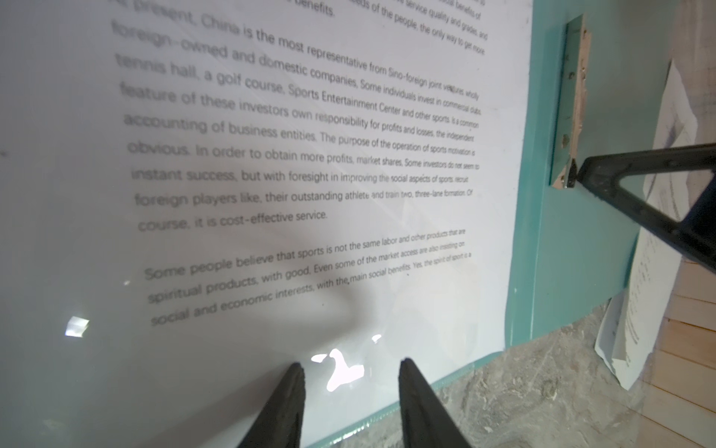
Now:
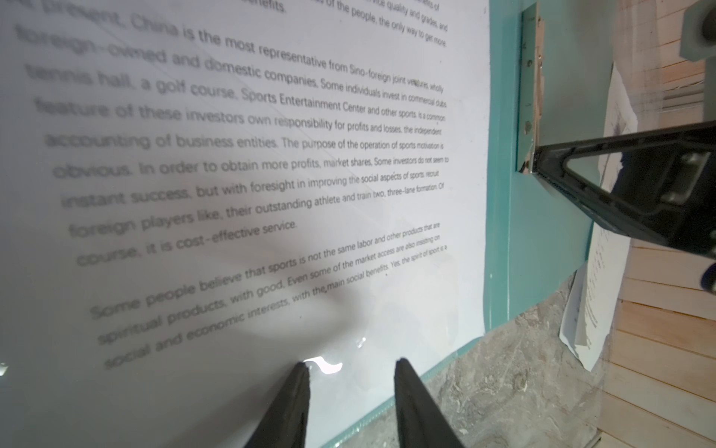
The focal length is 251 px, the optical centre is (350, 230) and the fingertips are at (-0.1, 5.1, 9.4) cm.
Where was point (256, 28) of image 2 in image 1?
[307, 30]
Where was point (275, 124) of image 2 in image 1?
[316, 119]
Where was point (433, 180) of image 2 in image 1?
[462, 186]
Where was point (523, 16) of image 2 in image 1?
[567, 28]
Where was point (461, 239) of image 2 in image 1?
[487, 248]
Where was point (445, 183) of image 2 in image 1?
[474, 190]
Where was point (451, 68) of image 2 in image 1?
[489, 76]
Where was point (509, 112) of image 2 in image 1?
[546, 123]
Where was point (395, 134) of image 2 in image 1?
[427, 138]
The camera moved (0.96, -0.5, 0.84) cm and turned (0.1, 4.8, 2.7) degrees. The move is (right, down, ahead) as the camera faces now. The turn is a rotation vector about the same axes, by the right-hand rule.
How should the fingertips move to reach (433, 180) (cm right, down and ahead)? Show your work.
Match in image 1: (462, 186)
Lens distortion: small
Without the rotation = (462, 186) rotated by (-0.1, -4.8, -2.7) degrees = (436, 183)
Disparity in x = 436 - 433 = 3 px, too small to triangulate
Depth: about 12.7 cm
Right of the camera = (x - centre x) * depth / focal length = (433 - 350) * 12.7 / 251 = 4.2 cm
Down from the camera = (y - centre y) * depth / focal length = (180 - 230) * 12.7 / 251 = -2.5 cm
Offset = (right, down, depth) - fingertips = (4.2, -2.5, 12.7) - (-0.1, 5.1, 9.4) = (4.3, -7.6, 3.3) cm
Between the fingers? no
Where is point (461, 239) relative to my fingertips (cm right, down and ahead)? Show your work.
Match in image 1: (487, 248)
Lens distortion: small
Without the rotation = (487, 248) rotated by (-0.1, -4.8, -2.7) degrees = (462, 242)
Disparity in y = 242 - 239 = 3 px, too small to triangulate
Depth: about 14.6 cm
Right of the camera = (x - centre x) * depth / focal length = (461 - 350) * 14.6 / 251 = 6.5 cm
Down from the camera = (y - centre y) * depth / focal length = (239 - 230) * 14.6 / 251 = 0.5 cm
Offset = (right, down, depth) - fingertips = (6.5, 0.5, 14.6) - (-0.1, 5.1, 9.4) = (6.6, -4.6, 5.2) cm
Between the fingers? no
